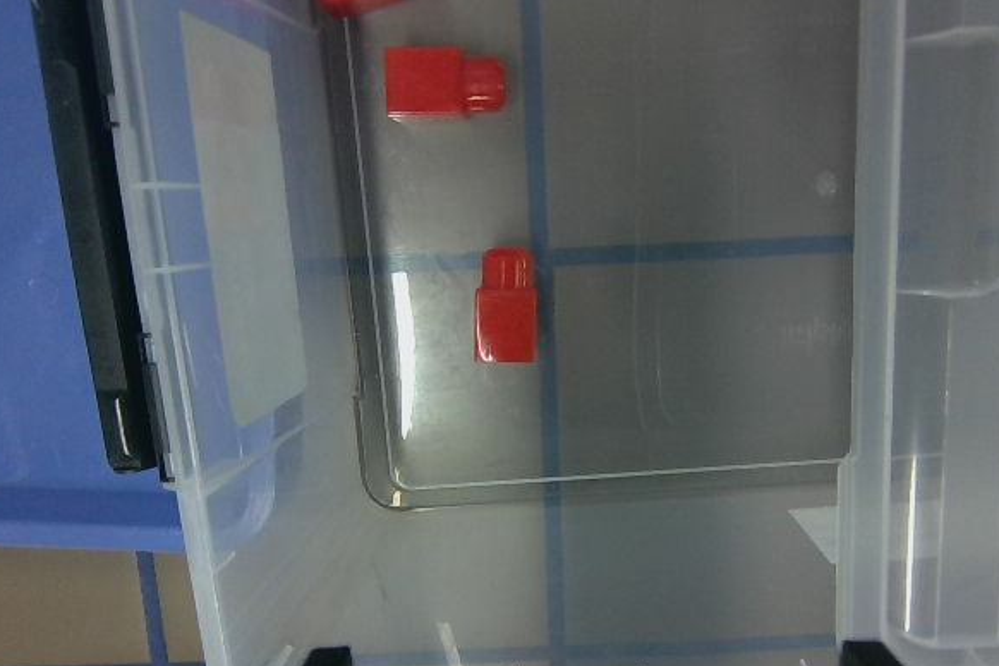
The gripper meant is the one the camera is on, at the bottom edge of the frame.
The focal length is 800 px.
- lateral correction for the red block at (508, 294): left
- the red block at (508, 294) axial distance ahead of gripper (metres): 0.248
